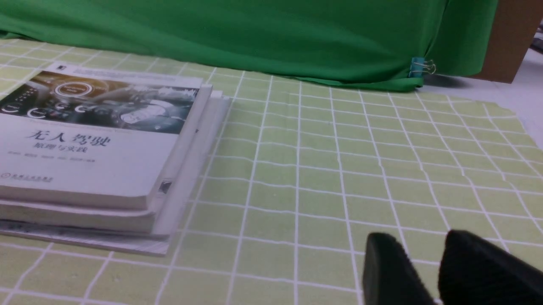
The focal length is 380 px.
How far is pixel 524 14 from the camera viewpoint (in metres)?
0.615

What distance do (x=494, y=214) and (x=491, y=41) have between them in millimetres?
391

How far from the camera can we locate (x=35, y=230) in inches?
11.95

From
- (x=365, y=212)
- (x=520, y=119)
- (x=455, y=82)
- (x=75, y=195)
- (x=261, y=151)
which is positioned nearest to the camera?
(x=75, y=195)

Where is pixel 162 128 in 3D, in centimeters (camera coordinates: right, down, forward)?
(-11.7, -3.1, 38.6)

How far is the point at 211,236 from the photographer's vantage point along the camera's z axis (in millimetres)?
320

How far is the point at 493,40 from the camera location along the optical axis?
2.098 feet

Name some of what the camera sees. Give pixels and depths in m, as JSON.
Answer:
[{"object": "dark green backdrop", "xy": [254, 34], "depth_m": 0.603}]

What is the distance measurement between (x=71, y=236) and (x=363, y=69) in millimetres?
473

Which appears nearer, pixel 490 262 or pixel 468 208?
pixel 490 262

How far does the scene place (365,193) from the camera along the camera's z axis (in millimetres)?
387

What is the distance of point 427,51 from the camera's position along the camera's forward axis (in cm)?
59.7

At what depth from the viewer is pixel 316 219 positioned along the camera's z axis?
34.9 cm

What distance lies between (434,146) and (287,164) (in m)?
0.193

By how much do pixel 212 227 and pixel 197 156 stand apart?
0.093 metres

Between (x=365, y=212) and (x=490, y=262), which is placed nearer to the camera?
(x=490, y=262)

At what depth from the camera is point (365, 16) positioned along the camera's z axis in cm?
57.3

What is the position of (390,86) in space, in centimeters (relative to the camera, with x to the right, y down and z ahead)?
(17.5, -11.5, 60.9)
